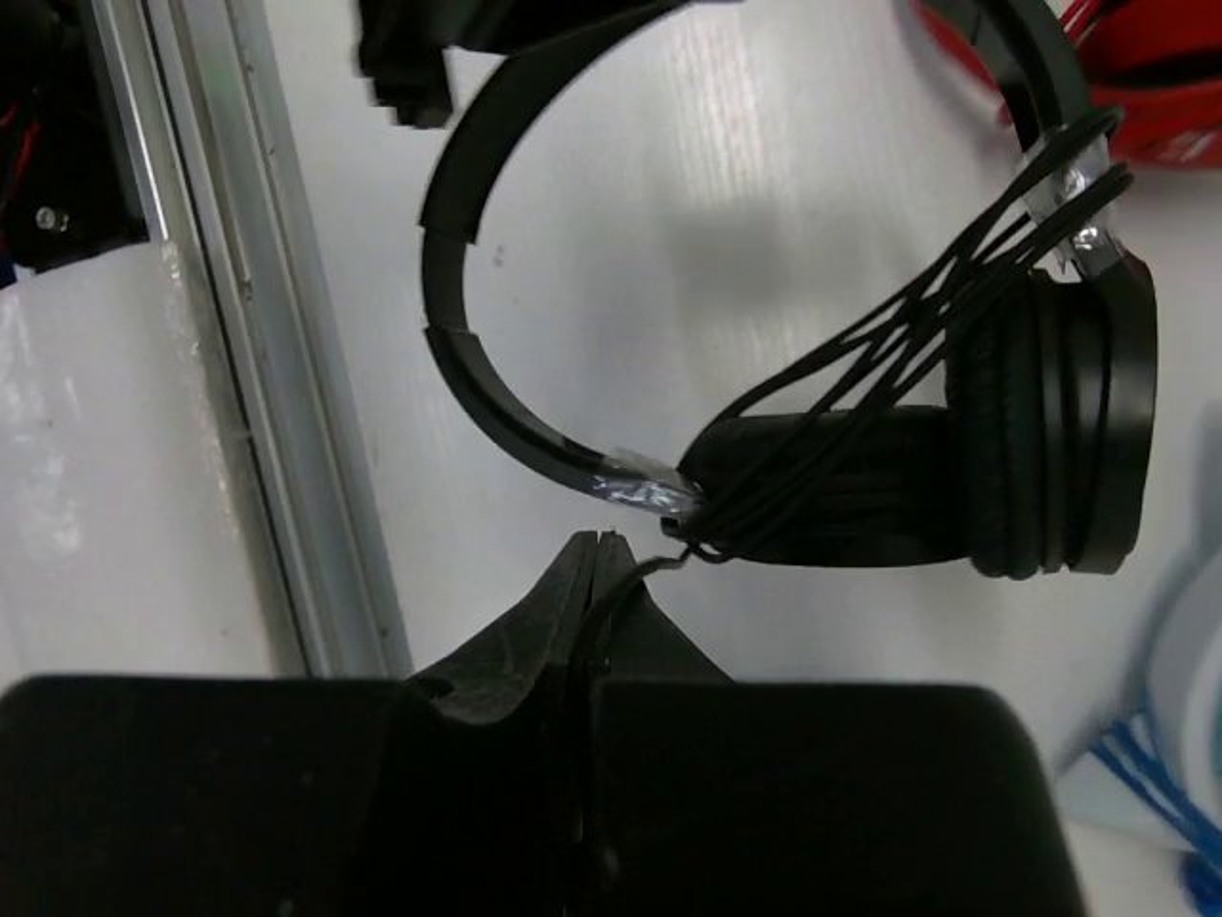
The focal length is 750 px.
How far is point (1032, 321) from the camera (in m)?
0.149
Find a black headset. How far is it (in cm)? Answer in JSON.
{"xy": [1020, 478], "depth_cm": 15.1}
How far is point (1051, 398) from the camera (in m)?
0.146
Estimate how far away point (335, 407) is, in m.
0.345
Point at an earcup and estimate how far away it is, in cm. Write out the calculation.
Position in the image: (995, 386)
Endpoints: (992, 314), (996, 576)
Size in the image = √((996 - 992)² + (576 - 314)²) = 262 px
True size ≈ 5.6 cm
Depth = focal length × true size / size in the image = 750 × 5.6 / 262 = 16.0 cm
